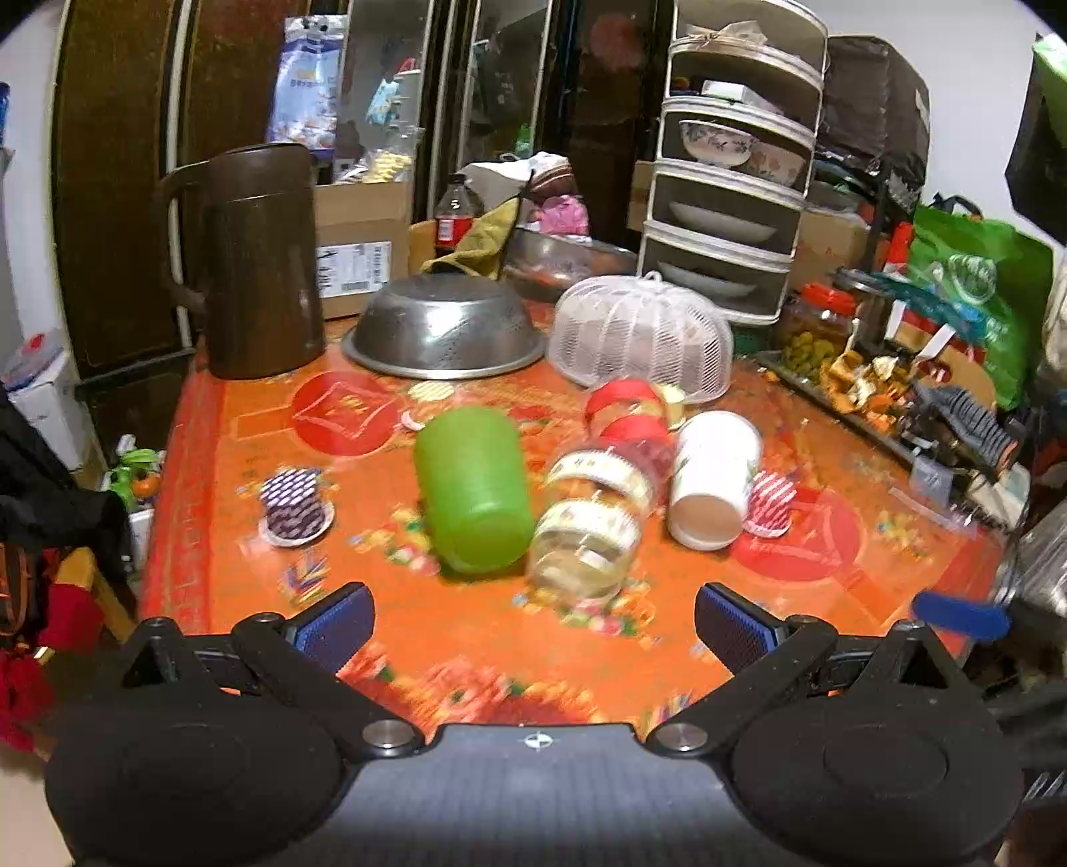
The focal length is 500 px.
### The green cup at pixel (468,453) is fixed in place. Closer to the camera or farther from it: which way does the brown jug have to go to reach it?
closer

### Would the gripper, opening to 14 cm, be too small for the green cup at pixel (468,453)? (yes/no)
no

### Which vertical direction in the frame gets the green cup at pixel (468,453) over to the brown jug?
up

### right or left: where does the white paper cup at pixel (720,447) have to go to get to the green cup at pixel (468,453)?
left

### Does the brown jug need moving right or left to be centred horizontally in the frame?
right

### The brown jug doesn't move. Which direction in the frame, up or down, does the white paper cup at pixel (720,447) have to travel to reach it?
up

